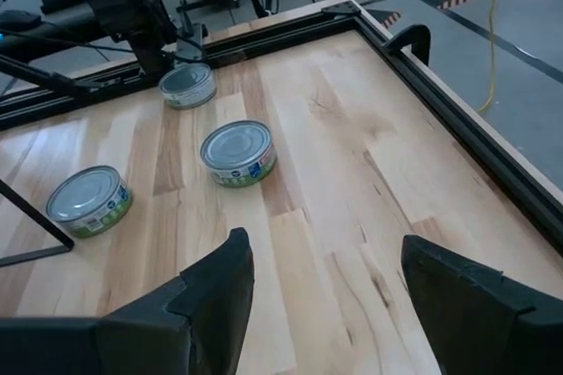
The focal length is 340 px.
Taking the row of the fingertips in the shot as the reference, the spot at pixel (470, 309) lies below it.
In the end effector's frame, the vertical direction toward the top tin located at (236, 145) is down.
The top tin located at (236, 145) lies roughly 30.7 cm from the fingertips.
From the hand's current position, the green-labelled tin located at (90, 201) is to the left.
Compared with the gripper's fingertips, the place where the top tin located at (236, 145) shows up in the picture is higher.
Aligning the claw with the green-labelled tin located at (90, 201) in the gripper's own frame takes 24.5 cm left and 8.8 cm down.
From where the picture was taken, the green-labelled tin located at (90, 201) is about 37.5 cm away.
